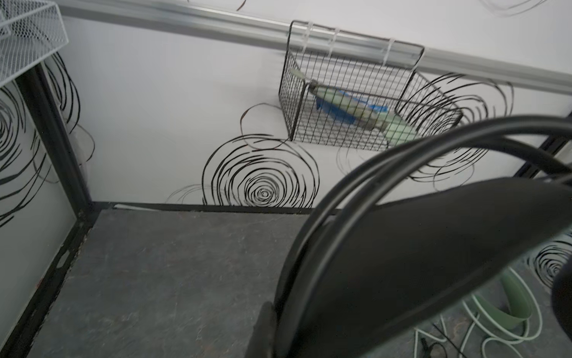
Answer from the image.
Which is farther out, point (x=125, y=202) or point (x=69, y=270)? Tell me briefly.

Point (x=125, y=202).

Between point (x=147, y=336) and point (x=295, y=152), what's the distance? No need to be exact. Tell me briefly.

Approximately 45 cm.

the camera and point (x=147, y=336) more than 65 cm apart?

no

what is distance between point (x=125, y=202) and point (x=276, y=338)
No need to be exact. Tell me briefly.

Approximately 72 cm.

